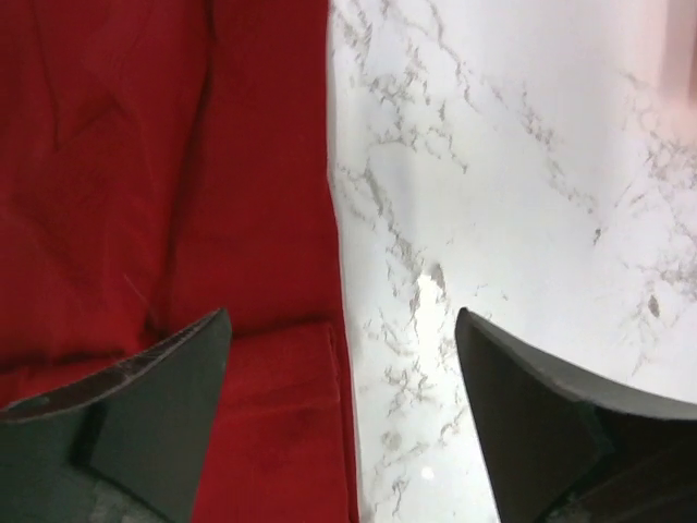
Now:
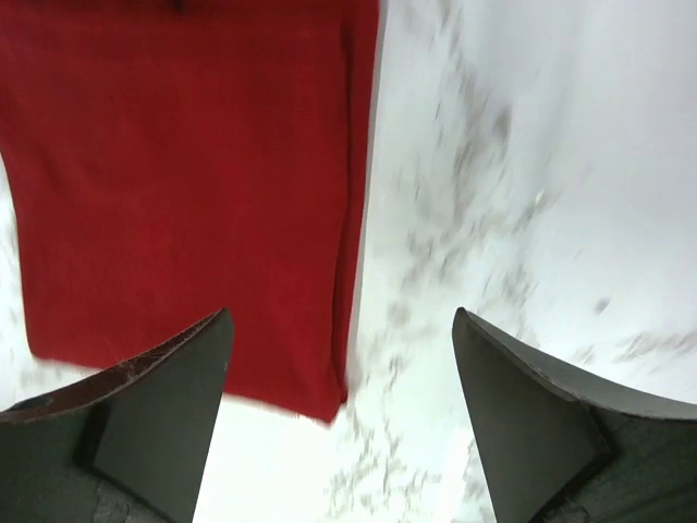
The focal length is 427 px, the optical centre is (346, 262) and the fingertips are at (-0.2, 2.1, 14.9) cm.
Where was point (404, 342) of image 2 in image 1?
[401, 462]
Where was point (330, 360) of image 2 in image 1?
[347, 512]
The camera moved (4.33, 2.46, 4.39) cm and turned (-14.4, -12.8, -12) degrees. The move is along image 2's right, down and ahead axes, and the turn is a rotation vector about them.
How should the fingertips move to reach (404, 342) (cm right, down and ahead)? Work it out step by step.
In image 1: (401, 462)
Lens distortion: small
Without the rotation = (401, 462) rotated by (14.4, 12.8, 12) degrees = (462, 365)
Shift in x = 462 − 404 = 58 px
Pixels from centre = 462 − 346 = 116 px
Depth = (focal length × move right − pixels from centre × move ahead) / shift = (427 × 4.33 − 116 × 4.39) / 58 = (1848.91 − 509.24) / 58 = 1339.67 / 58 = 23.1 cm
Right of the camera = (x − centre x) × depth / focal length = (404 − 346) × 23.1 / 427 = 3.1 cm
Down from the camera = (y − centre y) × depth / focal length = (342 − 262) × 23.1 / 427 = 4.3 cm
From the fingertips = (right, down, depth) − fingertips = (3.1, 4.3, 23.1) − (-0.2, 2.1, 14.9) = (3.3, 2.2, 8.2) cm
Between the fingers? no
